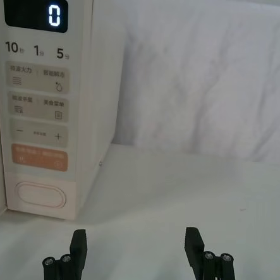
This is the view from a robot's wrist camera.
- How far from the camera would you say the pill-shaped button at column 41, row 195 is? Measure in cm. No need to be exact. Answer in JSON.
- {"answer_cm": 27}
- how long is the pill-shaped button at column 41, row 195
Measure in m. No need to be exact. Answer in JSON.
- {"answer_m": 0.05}
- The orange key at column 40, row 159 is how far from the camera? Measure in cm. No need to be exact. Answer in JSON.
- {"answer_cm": 25}
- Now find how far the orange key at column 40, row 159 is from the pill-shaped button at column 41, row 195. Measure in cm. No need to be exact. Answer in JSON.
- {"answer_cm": 5}
